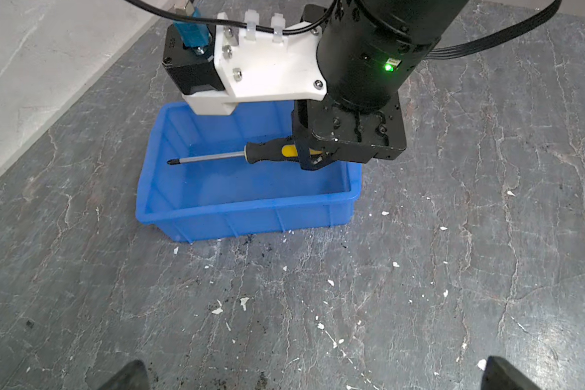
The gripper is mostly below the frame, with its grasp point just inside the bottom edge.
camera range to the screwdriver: 26.2 cm
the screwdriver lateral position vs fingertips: 2.7 cm to the left
